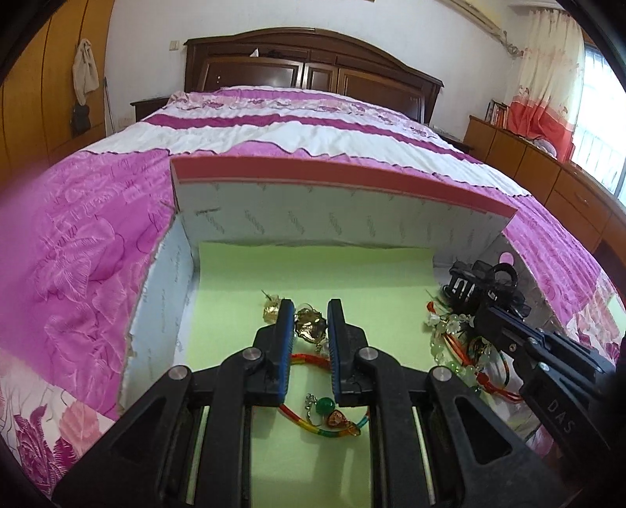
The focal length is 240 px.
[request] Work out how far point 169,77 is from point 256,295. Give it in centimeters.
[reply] 209 cm
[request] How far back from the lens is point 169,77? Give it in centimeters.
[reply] 129 cm
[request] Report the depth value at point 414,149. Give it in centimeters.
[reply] 65 cm
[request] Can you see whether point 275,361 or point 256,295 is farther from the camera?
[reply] Point 256,295
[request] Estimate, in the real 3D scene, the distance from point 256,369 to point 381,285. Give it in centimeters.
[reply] 13 cm
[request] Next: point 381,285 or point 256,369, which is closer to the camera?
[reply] Point 256,369
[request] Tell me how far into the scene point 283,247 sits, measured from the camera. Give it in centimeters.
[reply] 16 cm
